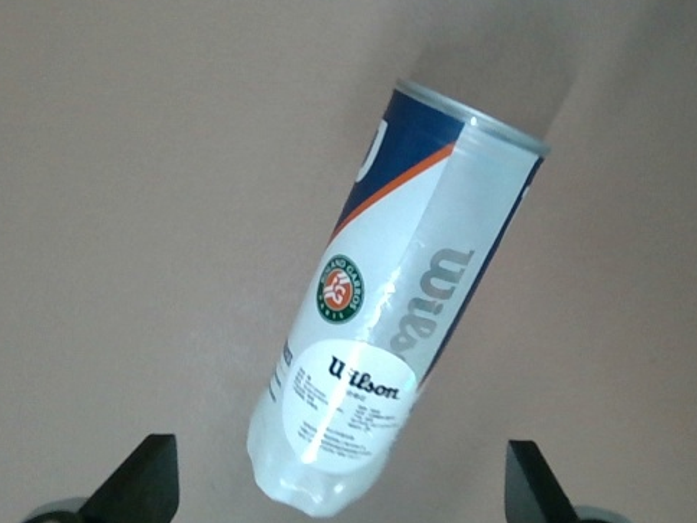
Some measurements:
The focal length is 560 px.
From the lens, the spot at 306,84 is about 11.2 inches away.
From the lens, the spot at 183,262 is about 12.7 inches away.
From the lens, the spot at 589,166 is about 11.0 inches away.
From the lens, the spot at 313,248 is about 12.2 inches away.
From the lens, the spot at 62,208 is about 12.6 inches away.
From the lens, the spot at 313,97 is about 11.3 inches away.
